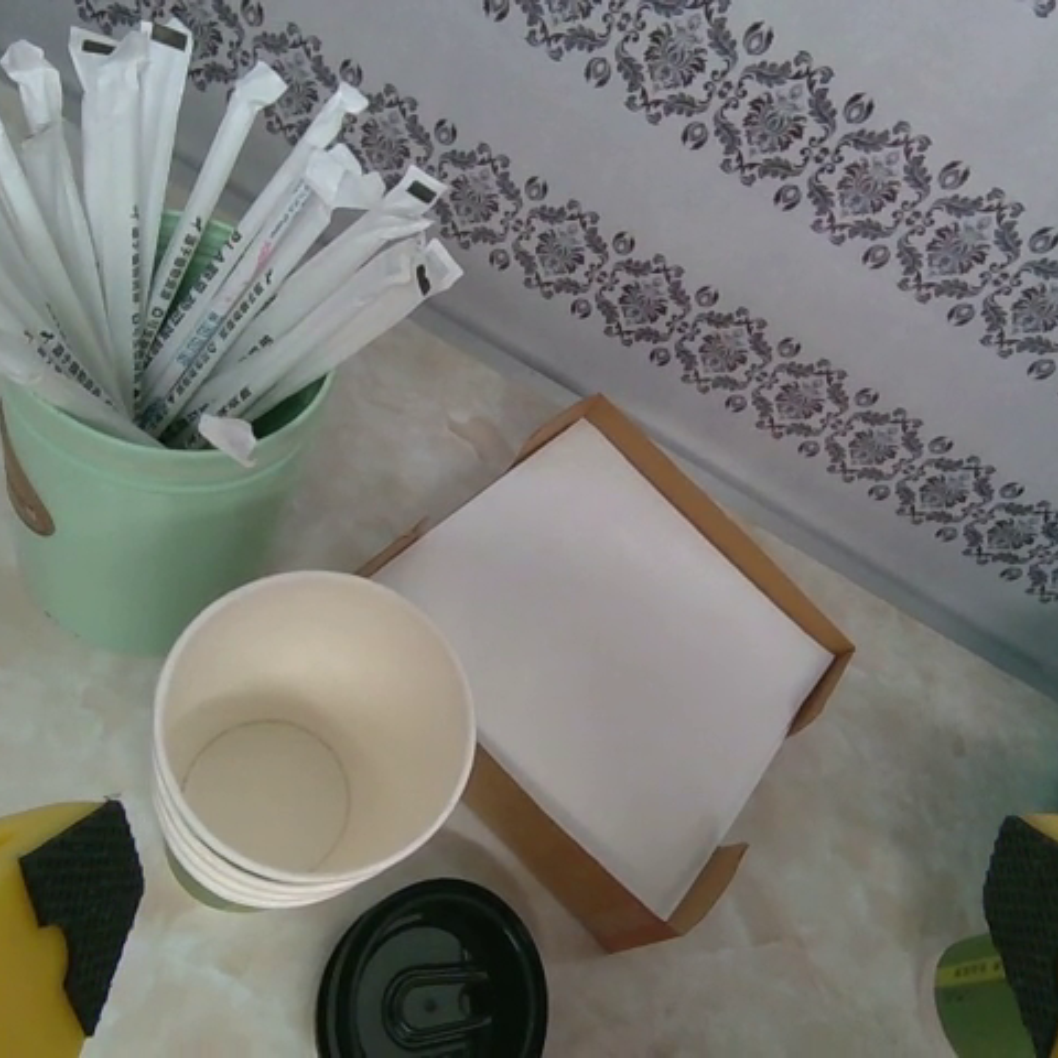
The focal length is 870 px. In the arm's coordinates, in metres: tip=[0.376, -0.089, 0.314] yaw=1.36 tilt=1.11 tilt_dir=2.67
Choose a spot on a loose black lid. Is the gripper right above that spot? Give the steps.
Loose black lid: pixel (433, 977)
Where the gripper would land: (184, 1033)
Gap right in the picture ≈ 0.086 m
Gap up in the picture ≈ 0.023 m
Picture right, in the arm's axes = (cos(yaw), sin(yaw)) = (cos(1.36), sin(1.36)) = (0.209, 0.978)
Picture up, in the arm's axes = (-sin(yaw), cos(yaw)) = (-0.978, 0.209)
Move = gap right × picture right + gap up × picture up = 0.086 × (0.209, 0.978) + 0.023 × (-0.978, 0.209) = (-0.005, 0.089) m
New position = tip + move = (0.376, -0.089) + (-0.005, 0.089) = (0.371, 0.000) m
Length of the move = √((-0.005)² + 0.089²) = 0.089 m
Lined up (within 0.02 m)? 0.089 ≥ 0.02, so no
